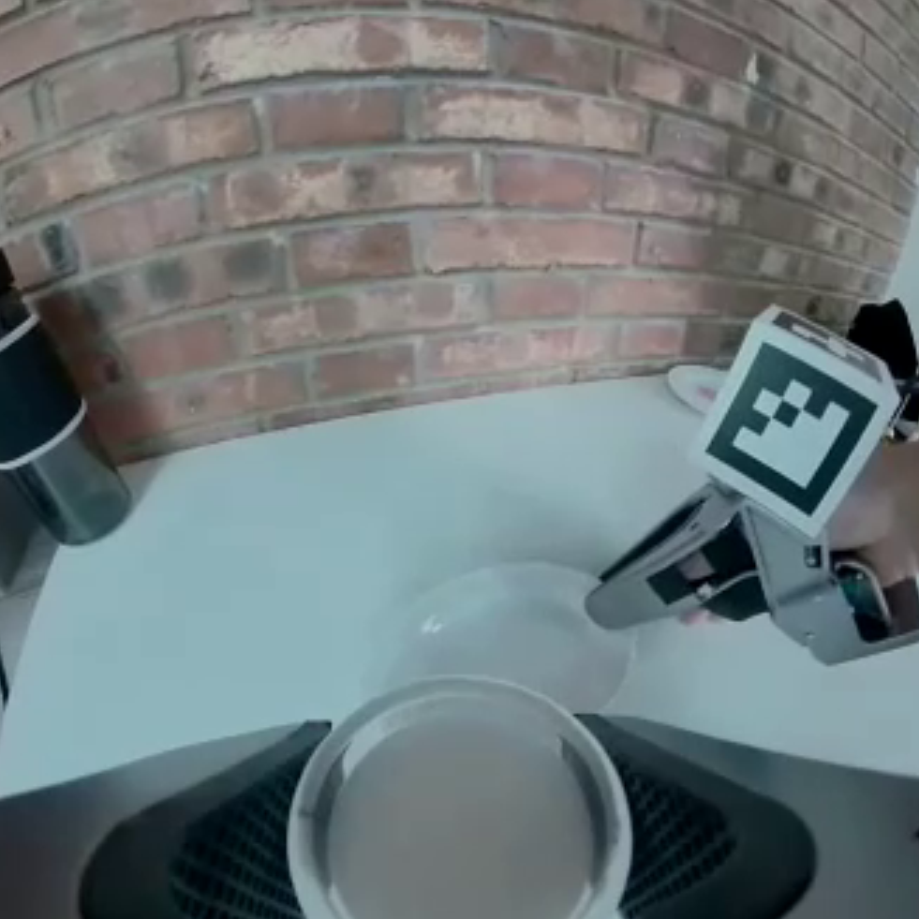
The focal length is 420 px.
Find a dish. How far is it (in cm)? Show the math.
Location: (498, 633)
Edge pixels: (381, 625), (636, 639)
Size in pixels = √((636 − 381)² + (639 − 625)²) = 255 px
Real size ≈ 16.8 cm
Distance from the camera = focal length × real size ÷ size in pixels = 420 × 16.8 ÷ 255 = 27.7 cm
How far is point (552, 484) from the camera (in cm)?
37.6
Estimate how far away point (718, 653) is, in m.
0.257
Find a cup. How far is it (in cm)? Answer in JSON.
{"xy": [456, 836], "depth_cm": 6.6}
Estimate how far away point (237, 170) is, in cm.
25.9
